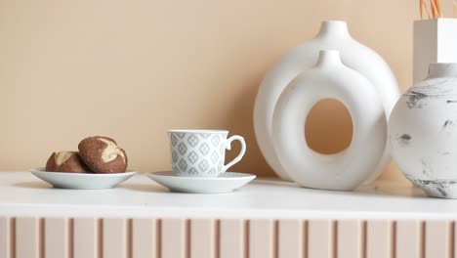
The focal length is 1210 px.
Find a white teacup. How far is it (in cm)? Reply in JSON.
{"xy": [201, 151], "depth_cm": 161.0}
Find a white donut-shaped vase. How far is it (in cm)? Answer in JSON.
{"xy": [305, 62], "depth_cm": 180.9}
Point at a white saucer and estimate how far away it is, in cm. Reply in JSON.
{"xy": [202, 183], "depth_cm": 158.0}
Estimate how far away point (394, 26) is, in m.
1.917
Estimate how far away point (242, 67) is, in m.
1.917
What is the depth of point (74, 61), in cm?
191.0
